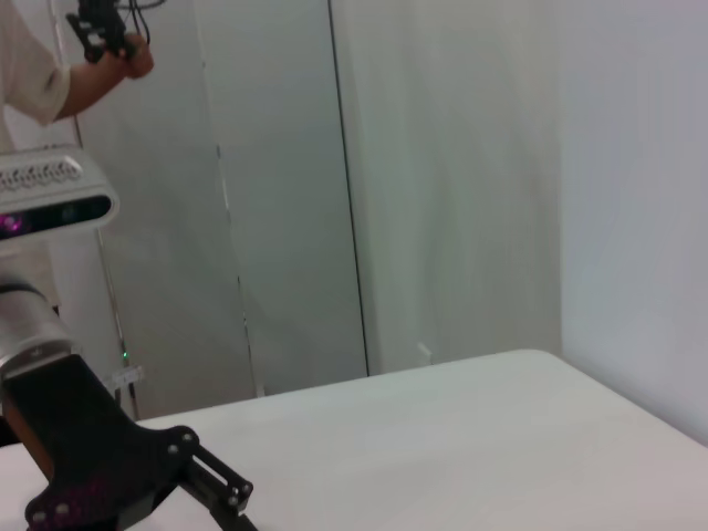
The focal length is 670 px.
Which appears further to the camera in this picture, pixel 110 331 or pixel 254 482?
pixel 110 331

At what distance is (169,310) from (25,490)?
1.463 m

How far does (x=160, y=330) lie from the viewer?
2008mm

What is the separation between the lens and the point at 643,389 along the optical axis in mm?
658

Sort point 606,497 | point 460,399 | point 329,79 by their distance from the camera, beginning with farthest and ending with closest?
point 329,79
point 460,399
point 606,497

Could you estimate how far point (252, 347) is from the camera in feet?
6.859

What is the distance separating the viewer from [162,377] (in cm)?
204.4

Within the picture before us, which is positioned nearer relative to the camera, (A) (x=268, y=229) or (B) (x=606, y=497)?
(B) (x=606, y=497)

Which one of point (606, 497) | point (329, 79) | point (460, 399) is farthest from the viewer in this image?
point (329, 79)

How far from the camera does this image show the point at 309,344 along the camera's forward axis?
6.941ft

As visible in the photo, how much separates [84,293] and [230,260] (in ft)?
1.354

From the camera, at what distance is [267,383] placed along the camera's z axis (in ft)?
6.991

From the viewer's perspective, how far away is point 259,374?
211.9cm

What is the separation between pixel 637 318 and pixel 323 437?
323 millimetres

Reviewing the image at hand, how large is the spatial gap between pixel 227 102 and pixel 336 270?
0.588m

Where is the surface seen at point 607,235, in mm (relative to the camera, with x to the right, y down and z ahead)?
(250, -33, 684)

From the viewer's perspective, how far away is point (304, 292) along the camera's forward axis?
2.073 metres

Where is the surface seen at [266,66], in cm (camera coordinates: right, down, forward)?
(-27.0, -56.8, 190.3)

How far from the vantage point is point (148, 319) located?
78.53 inches

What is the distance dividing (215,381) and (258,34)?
1032 millimetres

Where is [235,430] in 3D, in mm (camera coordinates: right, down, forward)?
(-121, 157, 646)

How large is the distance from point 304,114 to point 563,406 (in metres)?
1.458

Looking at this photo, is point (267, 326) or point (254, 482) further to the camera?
point (267, 326)
